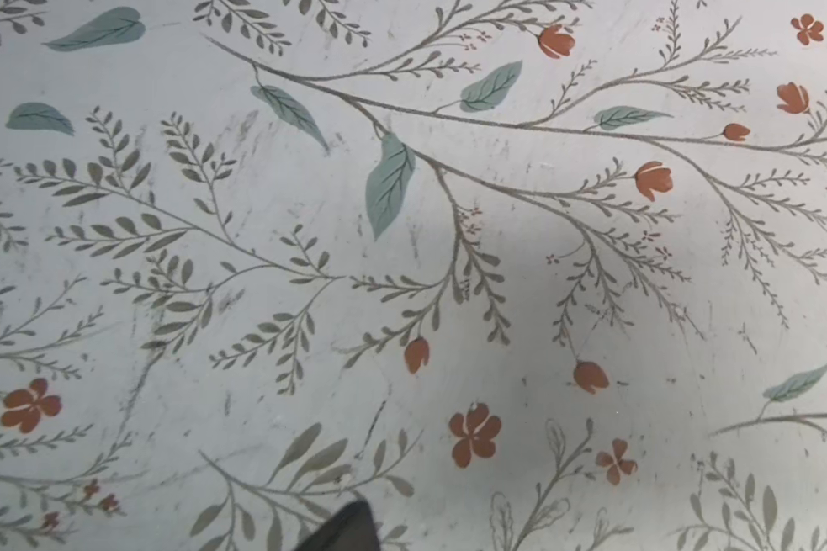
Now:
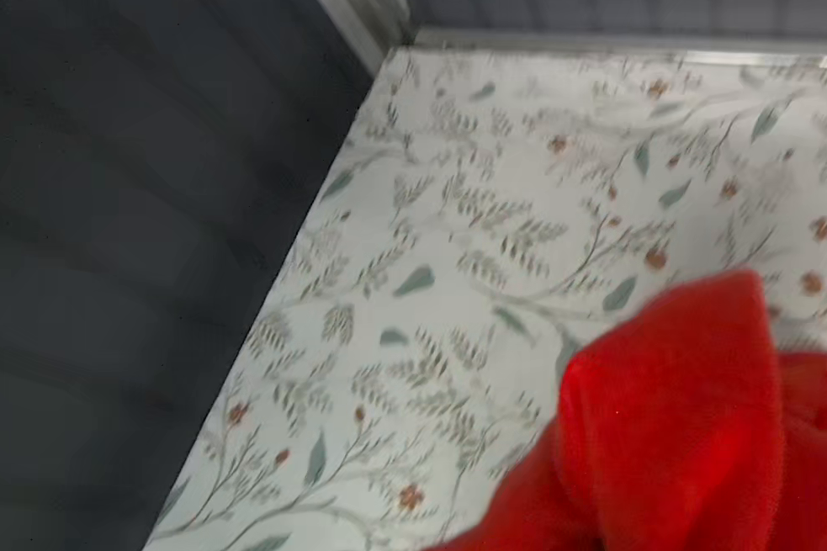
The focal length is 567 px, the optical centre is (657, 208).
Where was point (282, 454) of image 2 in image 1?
out of view
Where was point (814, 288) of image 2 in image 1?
[798, 103]
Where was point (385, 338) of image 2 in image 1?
[22, 118]
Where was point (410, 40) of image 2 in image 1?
out of view
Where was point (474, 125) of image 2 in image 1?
out of view
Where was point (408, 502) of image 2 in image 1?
[23, 416]
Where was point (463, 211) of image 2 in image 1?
out of view
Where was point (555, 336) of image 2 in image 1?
[371, 139]
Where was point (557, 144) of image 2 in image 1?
out of view
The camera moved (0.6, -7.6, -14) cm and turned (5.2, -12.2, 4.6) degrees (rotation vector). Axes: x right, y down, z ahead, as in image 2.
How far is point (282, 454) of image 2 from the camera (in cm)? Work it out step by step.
Same point in image 1: out of view, so can't triangulate
Depth by eye ≈ 35.3 cm
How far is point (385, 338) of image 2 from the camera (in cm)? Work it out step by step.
Same point in image 1: (22, 118)
Lens distortion: small, but non-square pixels can throw off triangulation
Depth by eye ≈ 38.4 cm
